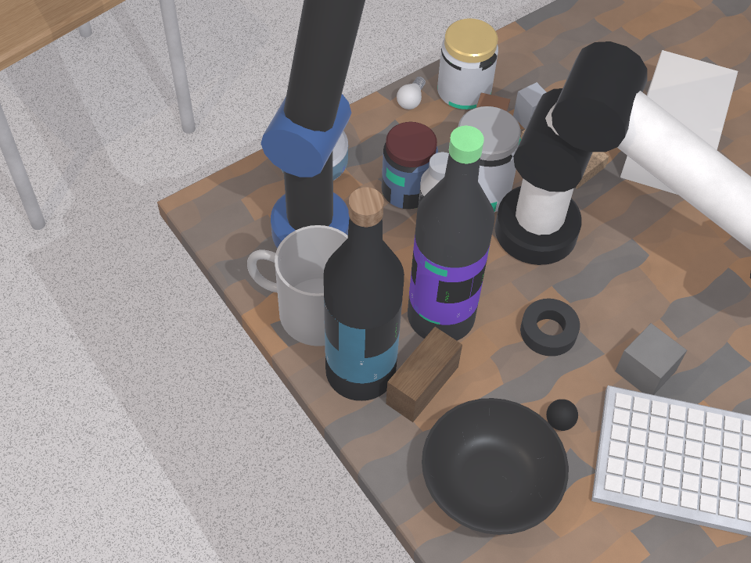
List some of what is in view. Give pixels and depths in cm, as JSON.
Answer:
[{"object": "mug", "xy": [303, 274], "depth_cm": 124.6}, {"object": "bottle", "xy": [451, 243], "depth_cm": 106.4}]

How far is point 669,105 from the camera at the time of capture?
4.320ft

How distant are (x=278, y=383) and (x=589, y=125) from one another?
3.650 ft

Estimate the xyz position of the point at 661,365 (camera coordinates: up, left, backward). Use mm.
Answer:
(-88, -298, -1160)

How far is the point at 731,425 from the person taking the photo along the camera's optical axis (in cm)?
115.8

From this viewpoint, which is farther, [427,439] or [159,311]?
[159,311]

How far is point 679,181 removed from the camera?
3.563 ft

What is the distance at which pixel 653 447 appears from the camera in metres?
1.14

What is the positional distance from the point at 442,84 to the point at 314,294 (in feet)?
1.29

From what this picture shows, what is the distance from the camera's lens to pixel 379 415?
117.3 centimetres

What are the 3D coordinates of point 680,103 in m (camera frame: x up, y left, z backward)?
(0.211, -0.361, -1.319)

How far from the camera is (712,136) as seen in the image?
1292 mm

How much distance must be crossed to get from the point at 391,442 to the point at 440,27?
1611mm

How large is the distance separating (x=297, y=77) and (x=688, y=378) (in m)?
0.53

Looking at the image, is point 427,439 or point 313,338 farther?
point 313,338

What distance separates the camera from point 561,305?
4.038 feet

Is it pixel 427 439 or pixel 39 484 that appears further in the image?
pixel 39 484

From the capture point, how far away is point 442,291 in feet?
3.72
